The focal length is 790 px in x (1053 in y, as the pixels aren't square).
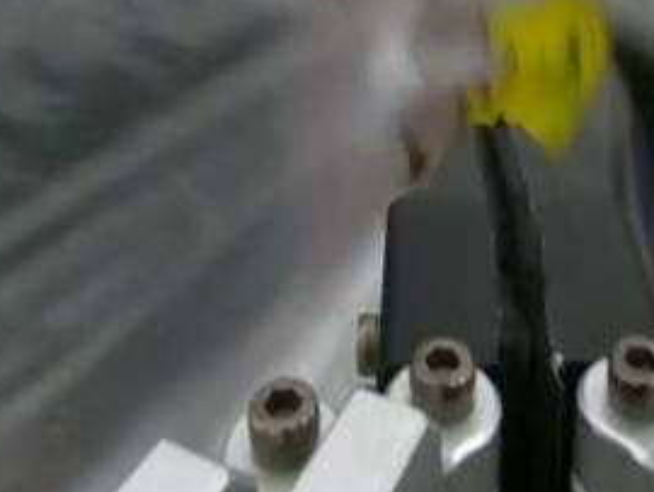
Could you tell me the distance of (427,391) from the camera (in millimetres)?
90

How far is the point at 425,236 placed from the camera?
0.375 ft

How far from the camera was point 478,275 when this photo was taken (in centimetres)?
10.6

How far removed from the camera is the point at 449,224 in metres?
0.115

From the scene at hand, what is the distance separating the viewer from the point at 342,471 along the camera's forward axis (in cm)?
7.5
